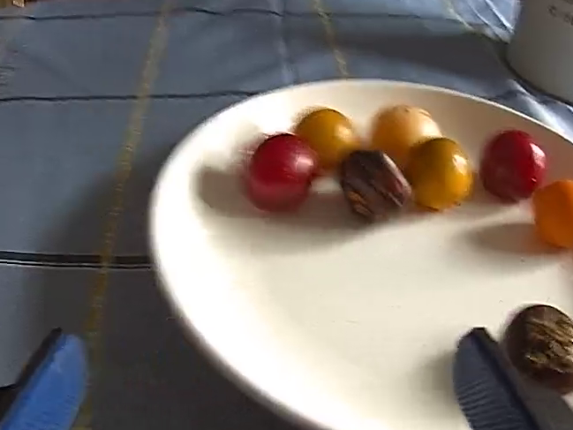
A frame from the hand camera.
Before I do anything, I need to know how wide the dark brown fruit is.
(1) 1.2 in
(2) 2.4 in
(1)
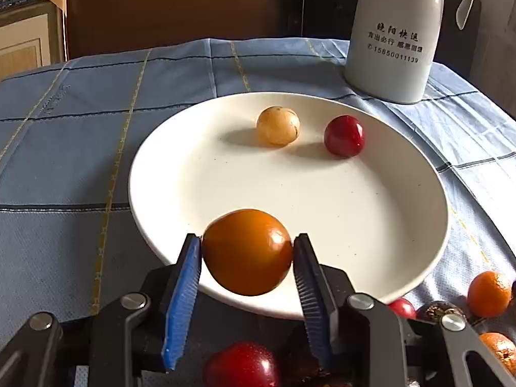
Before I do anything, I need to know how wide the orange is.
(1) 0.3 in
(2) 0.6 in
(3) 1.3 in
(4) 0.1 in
(3)
